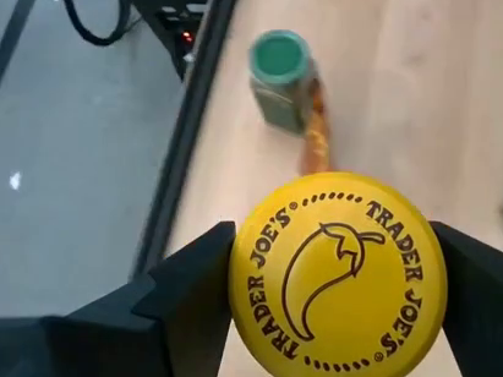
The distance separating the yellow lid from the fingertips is 3 centimetres.
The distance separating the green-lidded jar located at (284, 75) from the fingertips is 20 centimetres.
